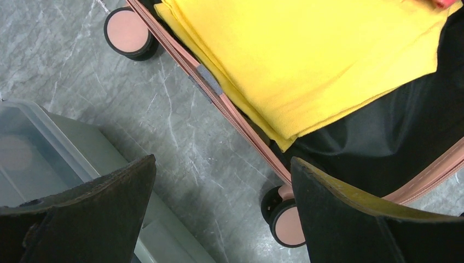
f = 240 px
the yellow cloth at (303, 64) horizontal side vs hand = Right.
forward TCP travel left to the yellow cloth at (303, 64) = 5 inches.
